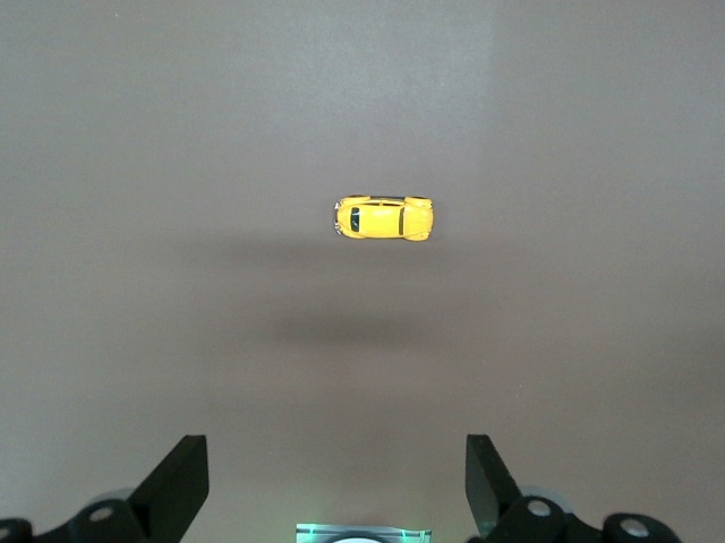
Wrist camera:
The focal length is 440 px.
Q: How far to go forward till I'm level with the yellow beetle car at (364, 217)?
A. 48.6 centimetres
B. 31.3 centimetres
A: B. 31.3 centimetres
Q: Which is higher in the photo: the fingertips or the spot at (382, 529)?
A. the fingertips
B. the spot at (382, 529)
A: A. the fingertips
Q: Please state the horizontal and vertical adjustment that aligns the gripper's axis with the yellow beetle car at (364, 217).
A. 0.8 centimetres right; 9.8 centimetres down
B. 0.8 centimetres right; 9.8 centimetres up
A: B. 0.8 centimetres right; 9.8 centimetres up
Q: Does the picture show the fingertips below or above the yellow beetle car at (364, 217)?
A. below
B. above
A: A. below
